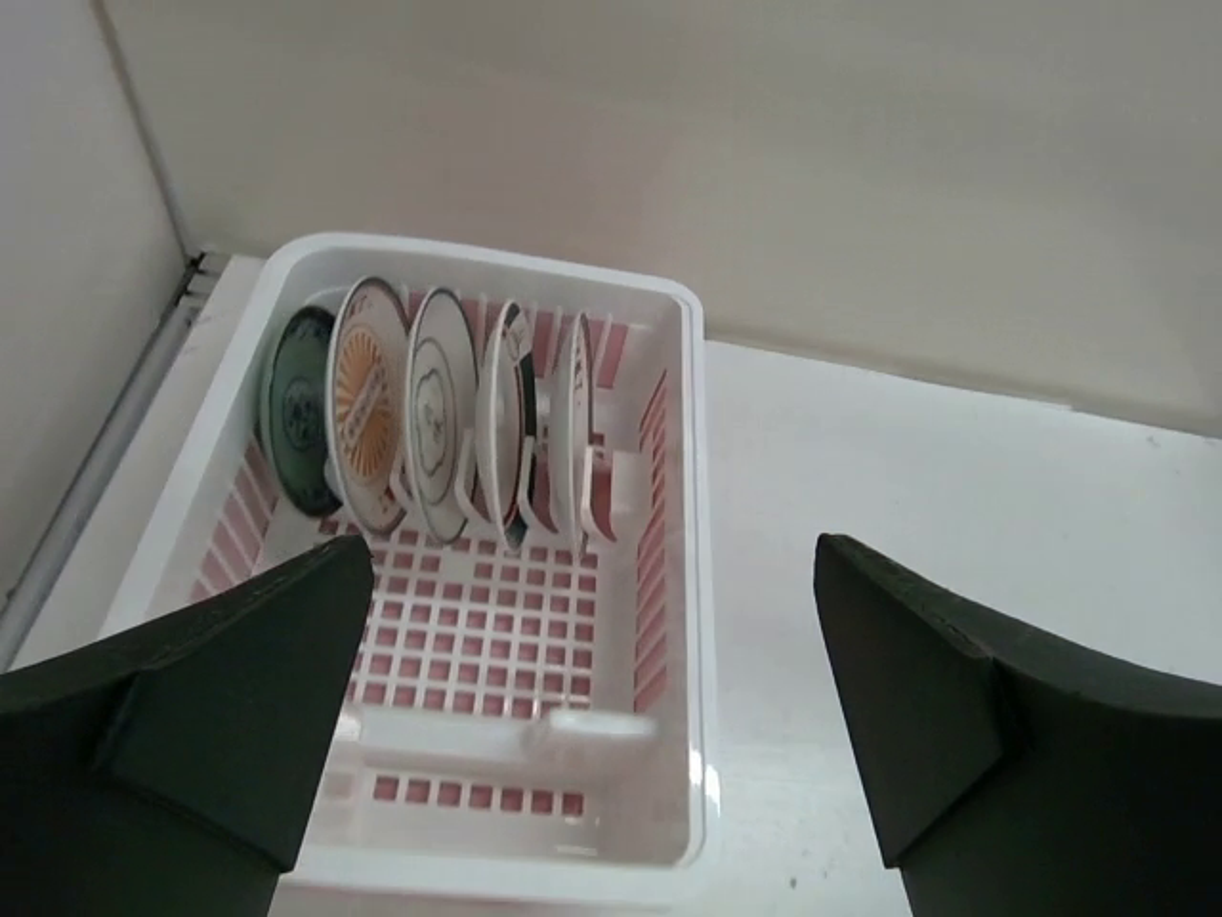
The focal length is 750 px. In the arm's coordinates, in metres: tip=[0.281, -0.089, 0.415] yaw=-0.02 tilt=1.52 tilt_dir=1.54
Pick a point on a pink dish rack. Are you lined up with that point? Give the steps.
Pink dish rack: pixel (524, 753)
Spot straight below the gripper: (480, 866)
Error right in the image: about 0.020 m
Error up in the image: about 0.058 m
Image right, in the arm's axes = (cos(yaw), sin(yaw)) = (cos(-0.02), sin(-0.02)) = (1.000, -0.020)
Image up, in the arm's axes = (-sin(yaw), cos(yaw)) = (0.020, 1.000)
Move = error right * image right + error up * image up = 0.020 * (1.000, -0.020) + 0.058 * (0.020, 1.000) = (0.021, 0.058) m
New position = tip + move = (0.281, -0.089) + (0.021, 0.058) = (0.302, -0.031) m
Length of the move = sqrt(0.021^2 + 0.058^2) = 0.062 m
Lined up (within 0.02 m)? 0.062 >= 0.02, so no
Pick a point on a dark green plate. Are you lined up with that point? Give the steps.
Dark green plate: pixel (294, 371)
Spot straight below the gripper: (480, 866)
Error right in the image: about -0.154 m
Error up in the image: about 0.266 m
Image right, in the arm's axes = (cos(yaw), sin(yaw)) = (cos(-0.02), sin(-0.02)) = (1.000, -0.020)
Image up, in the arm's axes = (-sin(yaw), cos(yaw)) = (0.020, 1.000)
Move = error right * image right + error up * image up = -0.154 * (1.000, -0.020) + 0.266 * (0.020, 1.000) = (-0.149, 0.269) m
New position = tip + move = (0.281, -0.089) + (-0.149, 0.269) = (0.132, 0.180) m
Length of the move = sqrt((-0.149)^2 + 0.269^2) = 0.308 m
Lined up (within 0.02 m)? 0.308 >= 0.02, so no
